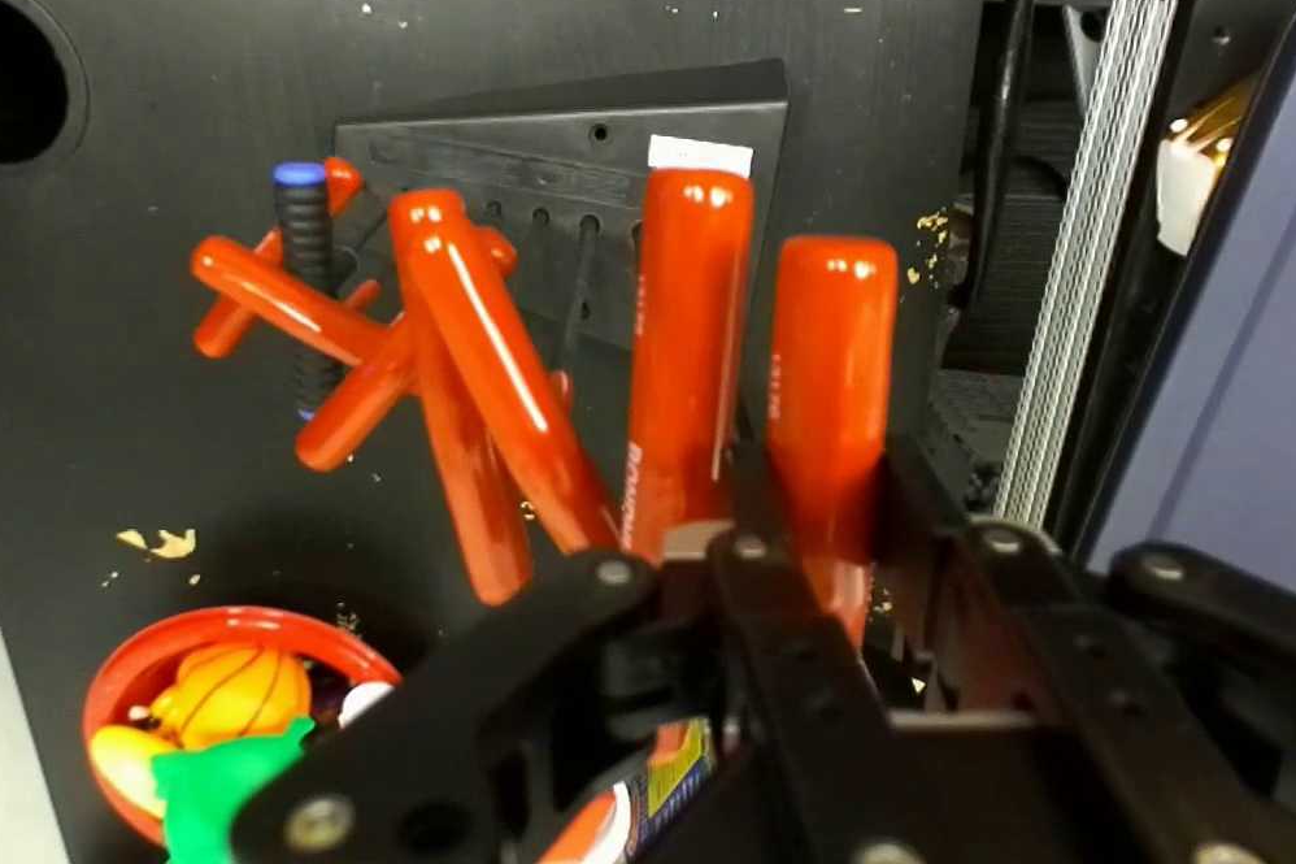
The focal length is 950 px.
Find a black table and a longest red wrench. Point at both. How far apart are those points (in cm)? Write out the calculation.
Black table: at (130, 44), depth: about 40.9 cm
Longest red wrench: at (833, 356), depth: about 15.4 cm
Offset across the image: about 28.9 cm
Depth offset = 40.9 - 15.4 = 25.5 cm
Distance = sqrt(offset across the image^2 + depth offset^2) = sqrt(28.9^2 + 25.5^2) = 38.5 cm
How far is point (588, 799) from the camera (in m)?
0.116
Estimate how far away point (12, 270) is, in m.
0.446
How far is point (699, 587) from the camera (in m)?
0.126
